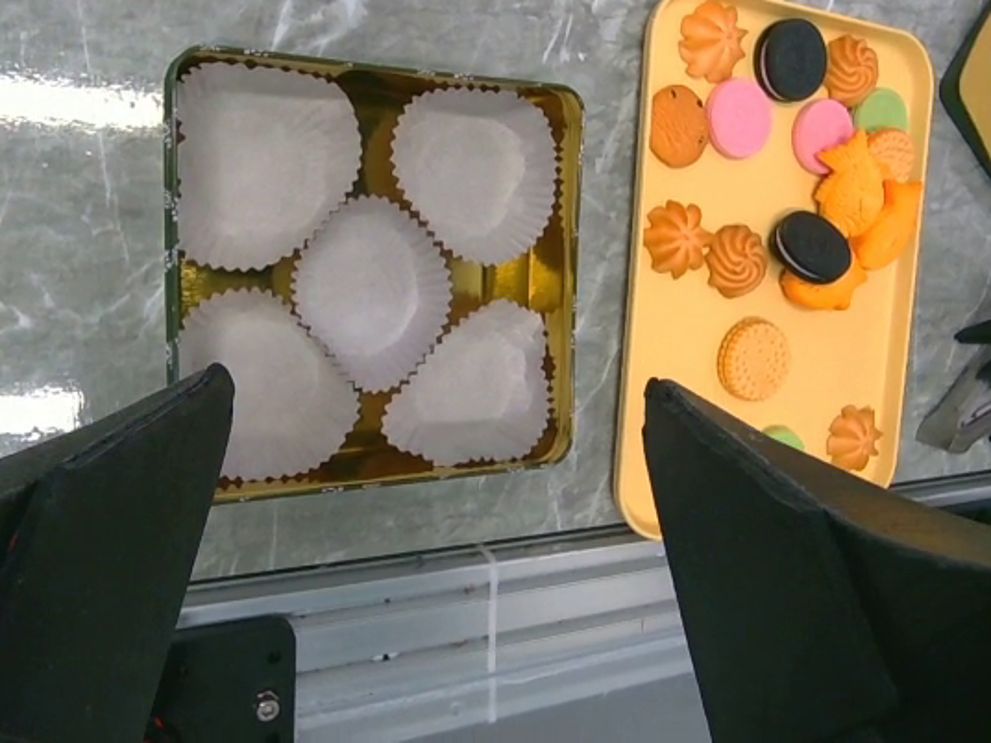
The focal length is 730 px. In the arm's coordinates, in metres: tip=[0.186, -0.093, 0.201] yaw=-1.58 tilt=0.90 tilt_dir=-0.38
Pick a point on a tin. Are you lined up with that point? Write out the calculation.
Tin: pixel (562, 316)
Going straight down, the gripper lands at: (288, 321)
Error right in the picture: about 0.121 m
Error up in the picture: about 0.000 m
Picture right, in the arm's axes = (cos(yaw), sin(yaw)) = (cos(-1.58), sin(-1.58)) = (-0.009, -1.000)
Picture up, in the arm's axes = (-sin(yaw), cos(yaw)) = (1.000, -0.009)
Move = error right * picture right + error up * picture up = 0.121 * (-0.009, -1.000) + 0.000 * (1.000, -0.009) = (-0.001, -0.121) m
Target = tip + move = (0.186, -0.093) + (-0.001, -0.121) = (0.185, -0.214) m
Distance to move = sqrt((-0.001)^2 + (-0.121)^2) = 0.121 m
Lined up (within 0.02 m)? 0.121 >= 0.02, so no
